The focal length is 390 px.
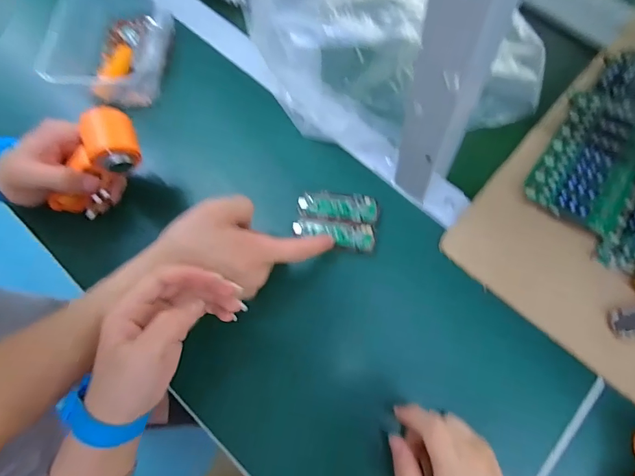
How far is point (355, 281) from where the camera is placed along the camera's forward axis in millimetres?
403

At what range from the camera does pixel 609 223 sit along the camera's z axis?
1.157ft

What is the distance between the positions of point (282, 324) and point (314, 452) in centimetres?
12.3

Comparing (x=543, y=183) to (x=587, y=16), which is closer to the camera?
(x=543, y=183)

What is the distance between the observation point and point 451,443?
275 mm

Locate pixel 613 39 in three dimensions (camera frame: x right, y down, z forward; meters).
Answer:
(0.360, -0.241, 0.440)

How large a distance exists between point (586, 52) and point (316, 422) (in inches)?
20.98

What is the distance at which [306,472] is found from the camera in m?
0.363

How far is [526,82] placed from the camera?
389 mm

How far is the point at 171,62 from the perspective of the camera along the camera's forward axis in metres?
0.506

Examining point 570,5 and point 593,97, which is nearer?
point 593,97

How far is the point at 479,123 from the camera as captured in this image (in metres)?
0.425

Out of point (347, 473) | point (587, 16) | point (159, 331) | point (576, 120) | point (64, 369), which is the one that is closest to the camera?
point (159, 331)

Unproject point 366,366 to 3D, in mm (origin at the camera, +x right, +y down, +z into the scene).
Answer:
(50, 129, 388)

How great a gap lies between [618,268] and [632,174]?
4.10 inches

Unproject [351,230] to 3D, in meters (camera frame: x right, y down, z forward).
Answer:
(0.036, -0.008, 0.404)

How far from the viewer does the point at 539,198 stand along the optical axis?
37.4 centimetres

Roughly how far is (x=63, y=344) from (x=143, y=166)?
0.256 m

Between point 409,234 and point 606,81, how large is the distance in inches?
12.02

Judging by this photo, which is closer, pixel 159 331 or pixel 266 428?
pixel 159 331

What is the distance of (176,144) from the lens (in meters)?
0.520

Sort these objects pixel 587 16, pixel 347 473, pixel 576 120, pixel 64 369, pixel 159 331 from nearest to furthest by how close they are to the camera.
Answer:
pixel 159 331 → pixel 64 369 → pixel 347 473 → pixel 576 120 → pixel 587 16

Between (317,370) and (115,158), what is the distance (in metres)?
0.273
